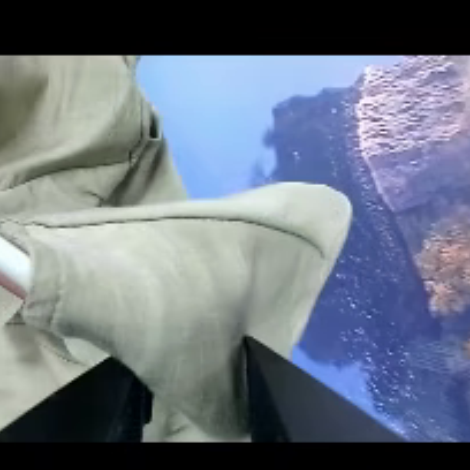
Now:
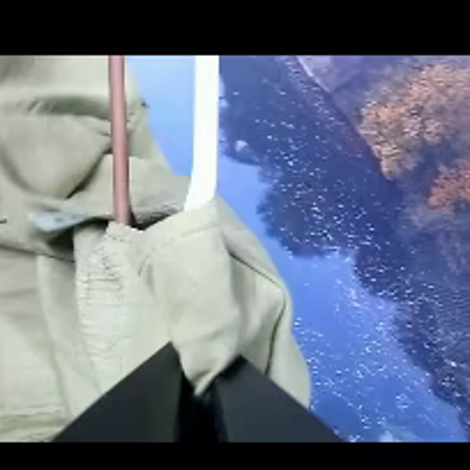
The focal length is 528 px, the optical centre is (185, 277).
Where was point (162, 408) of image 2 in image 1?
on the gripper
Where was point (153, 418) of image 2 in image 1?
on the gripper
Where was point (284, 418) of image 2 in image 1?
on the gripper
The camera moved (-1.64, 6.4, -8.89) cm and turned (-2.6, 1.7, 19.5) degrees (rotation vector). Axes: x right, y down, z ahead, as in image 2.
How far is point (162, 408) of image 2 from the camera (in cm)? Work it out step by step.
Same point in image 1: it moves with the camera, so can't triangulate
Estimated depth ≈ 13.7 cm
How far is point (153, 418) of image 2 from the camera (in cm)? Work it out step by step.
Same point in image 1: it moves with the camera, so can't triangulate
Estimated depth ≈ 13.1 cm
